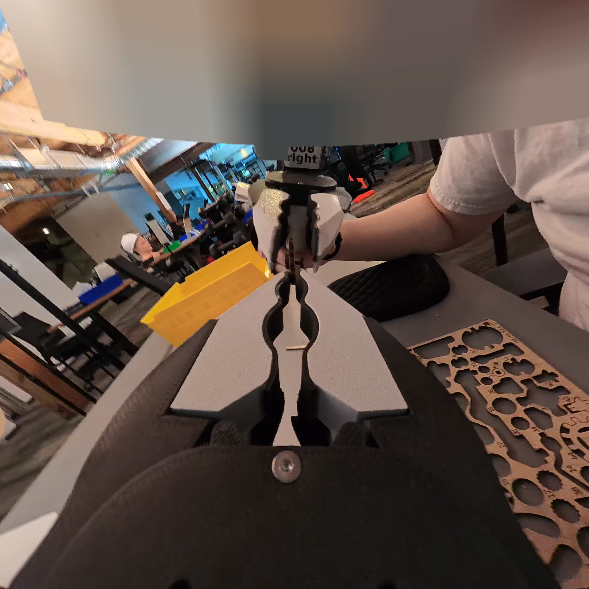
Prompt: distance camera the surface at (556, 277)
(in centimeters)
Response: 37.6 centimeters

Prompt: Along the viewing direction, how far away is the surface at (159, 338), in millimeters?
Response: 726 millimeters

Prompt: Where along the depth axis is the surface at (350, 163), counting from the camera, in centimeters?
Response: 212.8 centimeters

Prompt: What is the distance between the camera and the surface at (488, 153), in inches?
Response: 9.8 inches

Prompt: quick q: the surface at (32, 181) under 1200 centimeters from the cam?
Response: yes

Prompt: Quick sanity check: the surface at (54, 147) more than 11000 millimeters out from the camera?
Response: no

